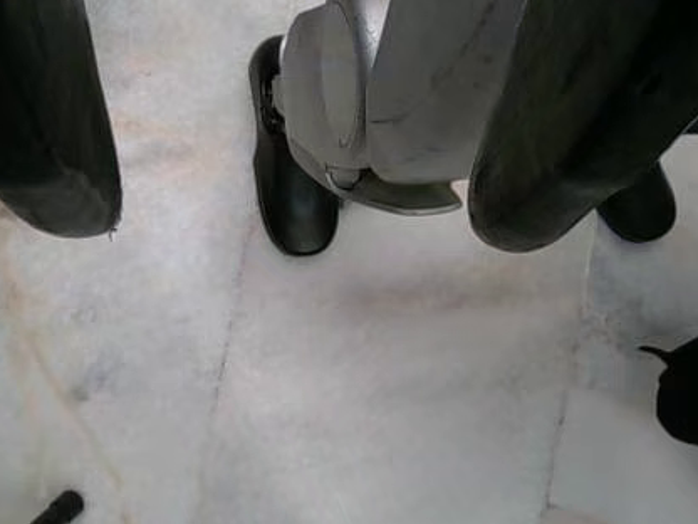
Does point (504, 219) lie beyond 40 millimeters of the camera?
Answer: Yes
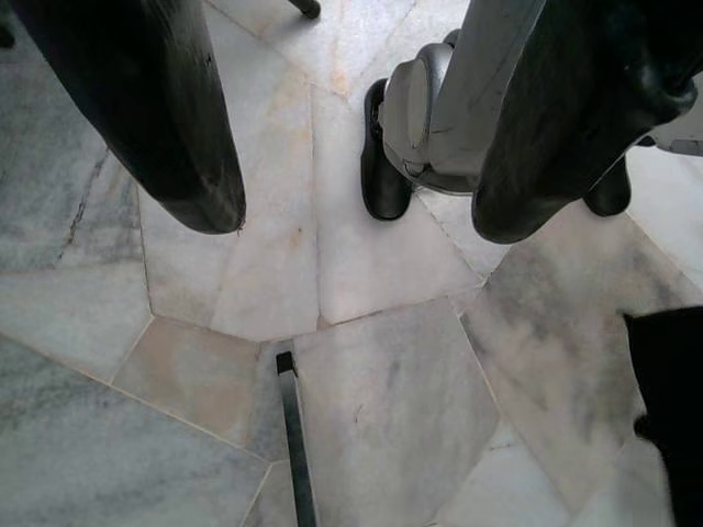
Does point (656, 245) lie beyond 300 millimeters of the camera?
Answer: Yes
